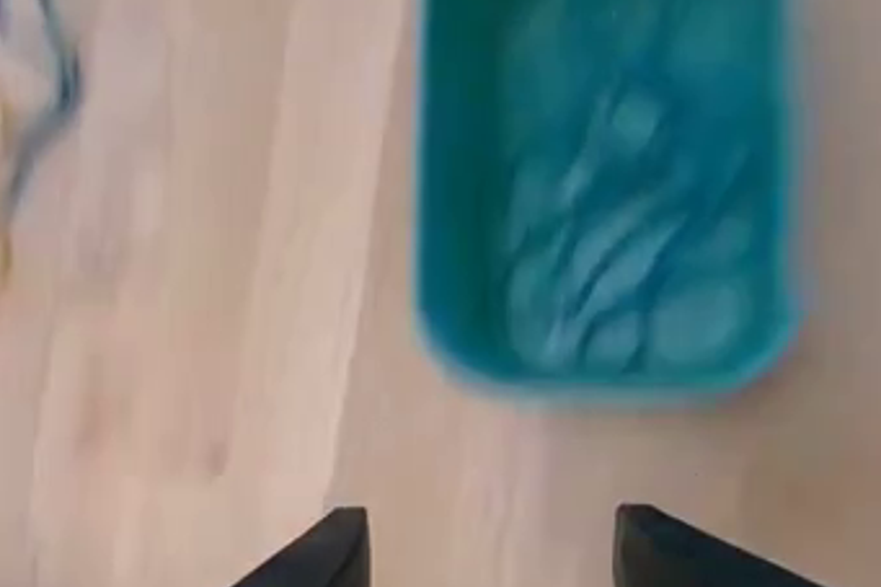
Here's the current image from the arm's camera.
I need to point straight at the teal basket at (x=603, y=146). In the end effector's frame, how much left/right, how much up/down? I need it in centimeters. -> right: 5.4 centimeters, then up: 4.3 centimeters
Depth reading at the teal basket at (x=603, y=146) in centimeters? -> 28.3 centimeters
